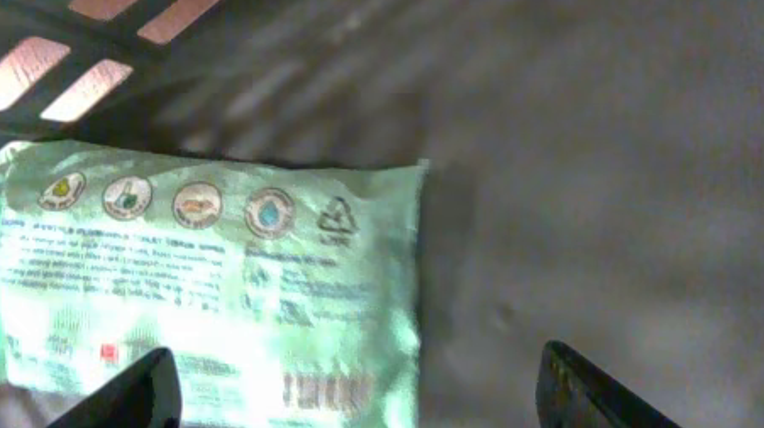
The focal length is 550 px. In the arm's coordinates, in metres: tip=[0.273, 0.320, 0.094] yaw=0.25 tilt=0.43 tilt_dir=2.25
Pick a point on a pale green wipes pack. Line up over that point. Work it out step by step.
Pale green wipes pack: at (234, 263)
Going straight down, the gripper lands at: (392, 304)
Gap right in the picture ≈ -0.040 m
Gap up in the picture ≈ 0.010 m
Picture right, in the arm's axes = (cos(yaw), sin(yaw)) = (cos(0.25), sin(0.25)) = (0.969, 0.247)
Picture up, in the arm's axes = (-sin(yaw), cos(yaw)) = (-0.247, 0.969)
Move = gap right × picture right + gap up × picture up = -0.040 × (0.969, 0.247) + 0.010 × (-0.247, 0.969) = (-0.041, 0.000) m
New position = tip + move = (0.273, 0.320) + (-0.041, 0.000) = (0.232, 0.320) m
Length of the move = √((-0.041)² + 0.000²) = 0.041 m
Lined up before the move (within 0.02 m)? 0.041 ≥ 0.02, so no
